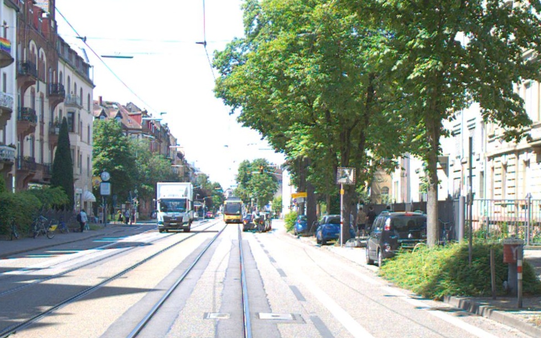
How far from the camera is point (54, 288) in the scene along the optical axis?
58.7 feet

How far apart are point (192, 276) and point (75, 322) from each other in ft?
29.6

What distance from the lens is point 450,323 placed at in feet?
44.0

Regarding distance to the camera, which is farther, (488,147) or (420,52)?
(488,147)

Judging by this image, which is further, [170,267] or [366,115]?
[366,115]

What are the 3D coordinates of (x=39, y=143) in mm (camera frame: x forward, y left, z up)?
(78236, 20071, 2104)

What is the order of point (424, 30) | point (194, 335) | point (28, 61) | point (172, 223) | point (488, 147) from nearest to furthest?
point (194, 335), point (424, 30), point (488, 147), point (172, 223), point (28, 61)

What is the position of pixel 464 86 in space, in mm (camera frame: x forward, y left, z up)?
(22621, -4841, 1957)

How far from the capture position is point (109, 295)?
16.5 metres

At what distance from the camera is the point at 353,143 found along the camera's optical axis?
41.9 m

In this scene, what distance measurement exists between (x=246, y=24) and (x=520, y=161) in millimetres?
19690

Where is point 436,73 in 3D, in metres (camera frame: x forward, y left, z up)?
(24.69, -4.52, 2.48)

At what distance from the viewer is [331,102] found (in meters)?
38.1

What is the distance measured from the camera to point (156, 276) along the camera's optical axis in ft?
69.8

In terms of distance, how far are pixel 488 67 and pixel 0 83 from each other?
153ft

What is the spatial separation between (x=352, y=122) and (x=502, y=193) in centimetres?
1189

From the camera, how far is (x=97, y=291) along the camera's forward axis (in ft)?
57.0

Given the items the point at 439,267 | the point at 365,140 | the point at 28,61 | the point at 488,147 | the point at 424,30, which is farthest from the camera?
the point at 28,61

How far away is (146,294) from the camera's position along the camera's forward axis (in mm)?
16684

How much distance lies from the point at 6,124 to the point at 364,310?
52.3 meters

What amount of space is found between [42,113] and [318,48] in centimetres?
4036

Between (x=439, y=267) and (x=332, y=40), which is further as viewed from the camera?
(x=332, y=40)

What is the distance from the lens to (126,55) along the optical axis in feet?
157
